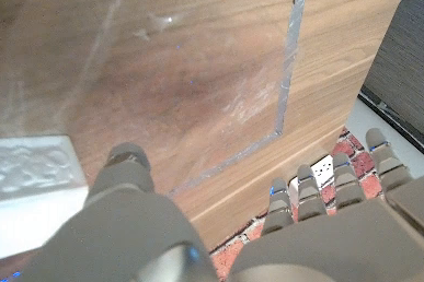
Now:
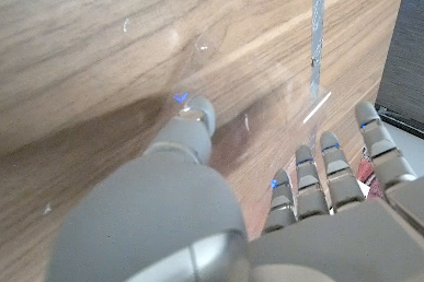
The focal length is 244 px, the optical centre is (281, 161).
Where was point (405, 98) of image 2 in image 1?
[407, 100]
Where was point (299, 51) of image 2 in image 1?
out of view
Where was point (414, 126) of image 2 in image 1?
[408, 129]
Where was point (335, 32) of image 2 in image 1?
out of view
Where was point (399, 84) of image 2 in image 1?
[405, 83]
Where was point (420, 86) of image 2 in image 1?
out of view
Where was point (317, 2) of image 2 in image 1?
out of view
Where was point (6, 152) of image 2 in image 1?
out of view
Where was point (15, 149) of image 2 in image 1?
out of view
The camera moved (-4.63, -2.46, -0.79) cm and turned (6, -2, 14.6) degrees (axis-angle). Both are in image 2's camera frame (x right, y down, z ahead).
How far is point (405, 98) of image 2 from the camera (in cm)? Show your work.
Same point in image 1: (407, 100)
Lens distortion: small, but non-square pixels can throw off triangulation
Estimated depth ≈ 170.2 cm
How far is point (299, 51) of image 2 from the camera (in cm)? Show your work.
Same point in image 1: out of view, so can't triangulate
Estimated depth ≈ 24.0 cm
